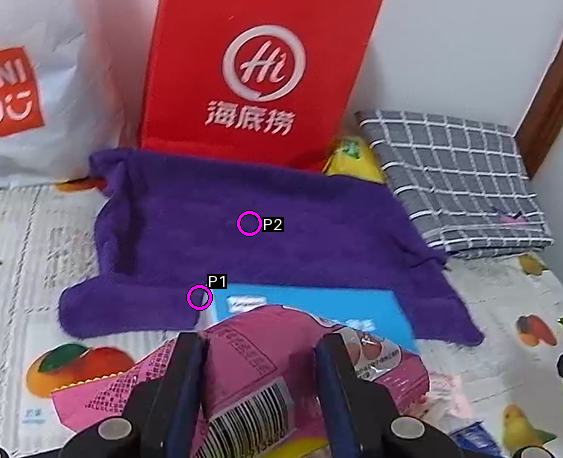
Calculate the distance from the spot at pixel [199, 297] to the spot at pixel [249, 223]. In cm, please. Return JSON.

{"estimate_cm": 15.2}

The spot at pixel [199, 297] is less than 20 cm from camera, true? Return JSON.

{"estimate": false}

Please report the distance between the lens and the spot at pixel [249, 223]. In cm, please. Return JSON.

{"estimate_cm": 45.9}

